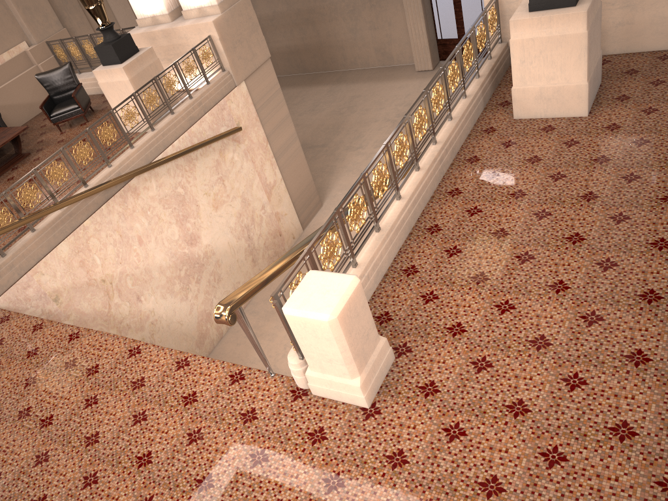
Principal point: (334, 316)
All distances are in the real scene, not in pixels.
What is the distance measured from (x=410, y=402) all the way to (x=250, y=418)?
44.1 inches

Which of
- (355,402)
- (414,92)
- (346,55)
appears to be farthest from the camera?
(346,55)

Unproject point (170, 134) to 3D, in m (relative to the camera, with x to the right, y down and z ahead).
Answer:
(-2.26, -2.52, 7.94)

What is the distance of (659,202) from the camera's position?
14.3 feet

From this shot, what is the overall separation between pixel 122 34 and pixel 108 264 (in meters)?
3.38

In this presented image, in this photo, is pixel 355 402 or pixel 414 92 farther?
pixel 414 92

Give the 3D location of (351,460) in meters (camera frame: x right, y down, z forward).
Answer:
(0.11, 0.88, 3.50)

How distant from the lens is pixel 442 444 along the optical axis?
3.41 m

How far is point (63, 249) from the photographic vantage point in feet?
22.3

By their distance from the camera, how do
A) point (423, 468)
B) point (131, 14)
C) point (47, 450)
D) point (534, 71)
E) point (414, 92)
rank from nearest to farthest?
point (423, 468)
point (47, 450)
point (534, 71)
point (131, 14)
point (414, 92)

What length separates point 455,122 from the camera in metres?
5.59

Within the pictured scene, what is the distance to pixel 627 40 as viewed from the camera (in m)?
6.05

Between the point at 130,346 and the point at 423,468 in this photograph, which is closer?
the point at 423,468

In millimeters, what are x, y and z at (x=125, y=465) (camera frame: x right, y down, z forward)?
(-1449, 1036, 3996)

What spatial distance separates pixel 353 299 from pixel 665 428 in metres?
1.84

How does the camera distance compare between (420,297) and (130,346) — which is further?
(130,346)

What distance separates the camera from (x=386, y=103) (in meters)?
14.0

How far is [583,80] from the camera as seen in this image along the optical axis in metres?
5.28

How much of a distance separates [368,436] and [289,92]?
14590mm

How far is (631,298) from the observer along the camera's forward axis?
12.4 ft

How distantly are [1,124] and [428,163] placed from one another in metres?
7.94

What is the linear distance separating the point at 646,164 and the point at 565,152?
697 millimetres

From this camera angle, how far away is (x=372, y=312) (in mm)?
4392
